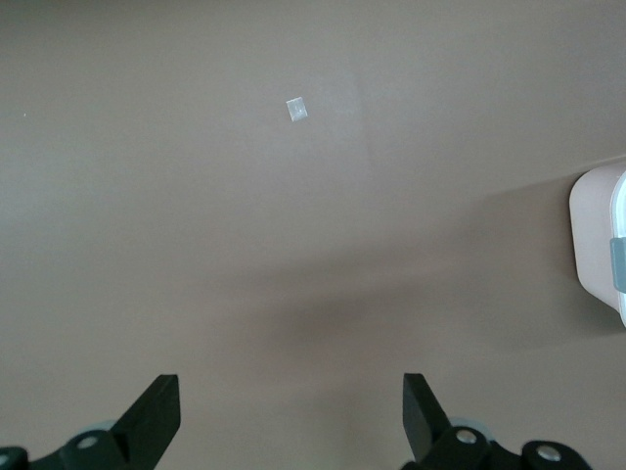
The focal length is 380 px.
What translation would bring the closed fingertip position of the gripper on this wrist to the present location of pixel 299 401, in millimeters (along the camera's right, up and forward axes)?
(-18, -219, 491)

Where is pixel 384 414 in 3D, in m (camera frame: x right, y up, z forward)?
(0.118, -0.302, 0.649)

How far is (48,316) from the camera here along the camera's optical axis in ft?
2.124

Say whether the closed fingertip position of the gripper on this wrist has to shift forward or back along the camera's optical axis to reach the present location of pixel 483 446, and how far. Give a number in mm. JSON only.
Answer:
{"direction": "back", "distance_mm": 61}

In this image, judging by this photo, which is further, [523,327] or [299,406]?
[299,406]

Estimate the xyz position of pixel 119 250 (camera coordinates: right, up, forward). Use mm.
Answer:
(-320, -18, 615)

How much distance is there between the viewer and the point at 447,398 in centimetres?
63.5

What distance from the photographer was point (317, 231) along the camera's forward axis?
0.595 m

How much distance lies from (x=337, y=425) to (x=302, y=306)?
22.6 cm

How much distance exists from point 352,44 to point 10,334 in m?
0.746

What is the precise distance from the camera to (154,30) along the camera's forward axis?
21.56 inches

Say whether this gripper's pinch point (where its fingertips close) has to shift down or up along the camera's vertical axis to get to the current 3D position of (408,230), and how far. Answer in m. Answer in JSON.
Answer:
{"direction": "up", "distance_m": 0.076}

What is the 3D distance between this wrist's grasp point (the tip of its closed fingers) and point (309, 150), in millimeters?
452

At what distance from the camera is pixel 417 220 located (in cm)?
58.2

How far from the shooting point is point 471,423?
617 mm

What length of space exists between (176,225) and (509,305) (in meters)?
0.545

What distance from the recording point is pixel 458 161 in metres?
0.562

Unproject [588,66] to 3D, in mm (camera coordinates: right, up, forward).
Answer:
(383, 243, 529)

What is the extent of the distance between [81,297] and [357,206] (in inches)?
19.16

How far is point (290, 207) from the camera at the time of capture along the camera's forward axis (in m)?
0.590

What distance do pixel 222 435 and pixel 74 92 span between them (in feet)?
2.017

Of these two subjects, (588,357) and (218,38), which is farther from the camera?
(588,357)

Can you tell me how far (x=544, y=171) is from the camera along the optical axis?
55.8cm

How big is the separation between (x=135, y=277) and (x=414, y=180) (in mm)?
474
